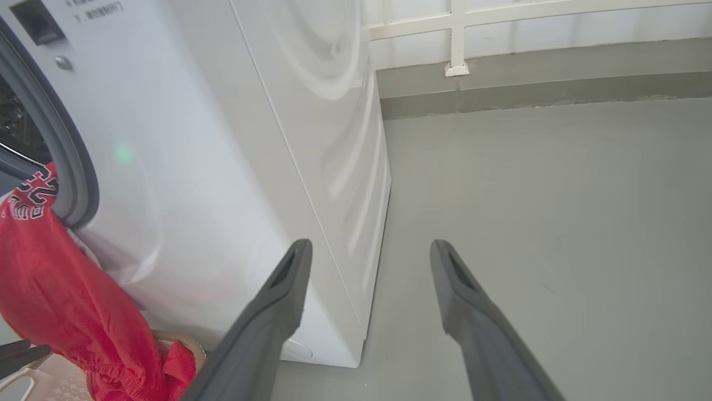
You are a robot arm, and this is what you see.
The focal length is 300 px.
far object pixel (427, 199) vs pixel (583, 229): pixel (427, 199)
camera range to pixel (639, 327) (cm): 37.1
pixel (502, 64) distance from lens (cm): 88.9
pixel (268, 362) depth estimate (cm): 6.8
